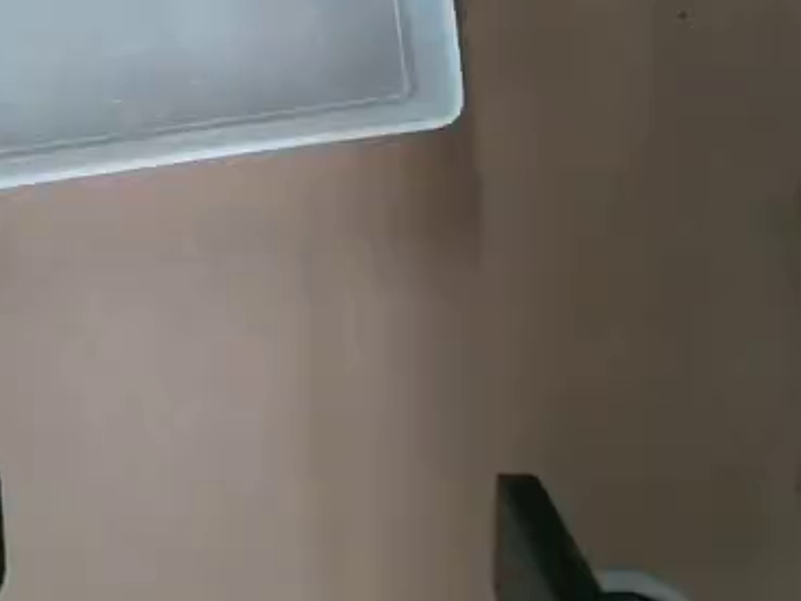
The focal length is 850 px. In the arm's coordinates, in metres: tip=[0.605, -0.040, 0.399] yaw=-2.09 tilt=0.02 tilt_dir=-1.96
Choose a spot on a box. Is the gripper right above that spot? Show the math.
Box: pixel (153, 148)
Spot straight below the gripper: (282, 216)
Error right in the image ≈ -0.073 m
Error up in the image ≈ 0.048 m
Image right, in the arm's axes = (cos(yaw), sin(yaw)) = (cos(-2.09), sin(-2.09)) = (-0.496, -0.868)
Image up, in the arm's axes = (-sin(yaw), cos(yaw)) = (0.868, -0.496)
Move = error right * image right + error up * image up = -0.073 * (-0.496, -0.868) + 0.048 * (0.868, -0.496) = (0.078, 0.040) m
Goal = tip + move = (0.605, -0.040) + (0.078, 0.040) = (0.683, 0.000) m
Length of the move = sqrt(0.078^2 + 0.040^2) = 0.088 m
Lined up (within 0.02 m)? 0.088 >= 0.02, so no
